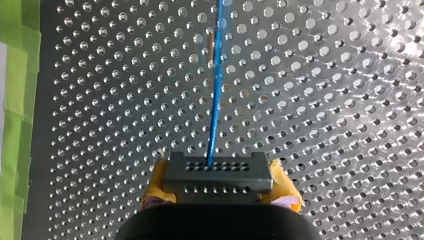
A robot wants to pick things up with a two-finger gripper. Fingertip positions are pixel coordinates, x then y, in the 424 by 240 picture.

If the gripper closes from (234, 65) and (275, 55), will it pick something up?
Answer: No

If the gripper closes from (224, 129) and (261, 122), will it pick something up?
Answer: No

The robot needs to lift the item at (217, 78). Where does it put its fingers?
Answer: [[206, 91], [225, 64]]

